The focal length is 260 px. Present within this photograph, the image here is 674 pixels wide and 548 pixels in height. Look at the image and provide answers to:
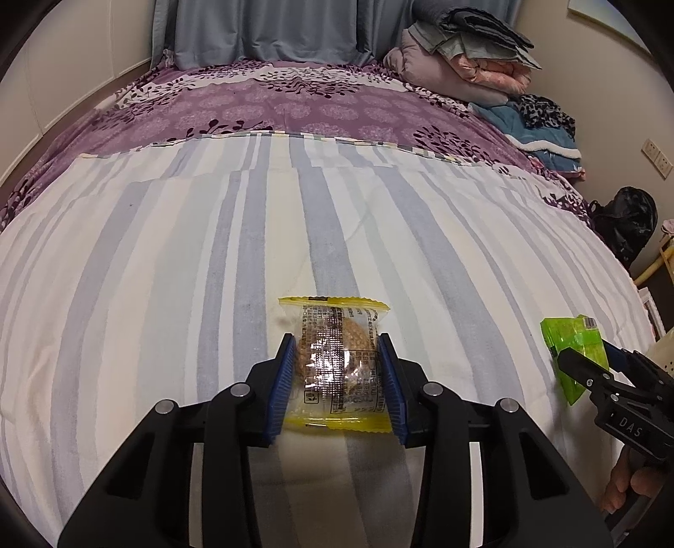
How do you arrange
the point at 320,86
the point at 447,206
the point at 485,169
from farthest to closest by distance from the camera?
the point at 320,86, the point at 485,169, the point at 447,206

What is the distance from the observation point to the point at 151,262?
0.501ft

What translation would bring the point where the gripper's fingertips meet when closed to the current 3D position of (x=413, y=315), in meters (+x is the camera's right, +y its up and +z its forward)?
(0.049, 0.010, 0.026)

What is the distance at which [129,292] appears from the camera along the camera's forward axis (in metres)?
0.135

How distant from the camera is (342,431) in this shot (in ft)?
0.357

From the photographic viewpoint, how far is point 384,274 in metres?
0.174

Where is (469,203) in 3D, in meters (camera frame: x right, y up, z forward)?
(0.156, 0.084, 0.264)

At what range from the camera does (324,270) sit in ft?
0.556

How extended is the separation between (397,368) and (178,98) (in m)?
0.827

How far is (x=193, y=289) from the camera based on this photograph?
146 millimetres

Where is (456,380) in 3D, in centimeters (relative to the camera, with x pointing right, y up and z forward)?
(7.2, -6.1, 13.2)

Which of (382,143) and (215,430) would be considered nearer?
(215,430)

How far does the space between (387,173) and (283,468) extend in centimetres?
28.6

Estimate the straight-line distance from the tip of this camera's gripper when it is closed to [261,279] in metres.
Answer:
0.063

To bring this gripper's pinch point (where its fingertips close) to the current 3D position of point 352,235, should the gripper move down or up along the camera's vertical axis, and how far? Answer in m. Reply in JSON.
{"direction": "up", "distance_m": 0.065}

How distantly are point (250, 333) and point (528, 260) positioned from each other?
0.875ft

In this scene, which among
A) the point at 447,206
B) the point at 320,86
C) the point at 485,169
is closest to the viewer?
the point at 447,206

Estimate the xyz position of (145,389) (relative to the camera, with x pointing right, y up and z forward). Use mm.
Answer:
(-102, -61, 102)

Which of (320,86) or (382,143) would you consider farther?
(320,86)

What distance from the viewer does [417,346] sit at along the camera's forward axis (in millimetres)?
143

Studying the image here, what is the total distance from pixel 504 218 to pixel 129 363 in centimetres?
37.7

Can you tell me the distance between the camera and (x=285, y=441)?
0.336 ft

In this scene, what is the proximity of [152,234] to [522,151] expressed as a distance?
1.159m

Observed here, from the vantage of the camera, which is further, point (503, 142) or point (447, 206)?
point (503, 142)

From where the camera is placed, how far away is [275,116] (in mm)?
472

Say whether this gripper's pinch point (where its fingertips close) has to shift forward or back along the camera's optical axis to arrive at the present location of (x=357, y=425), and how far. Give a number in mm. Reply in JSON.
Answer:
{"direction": "back", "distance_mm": 33}

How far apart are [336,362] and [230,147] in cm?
39.7
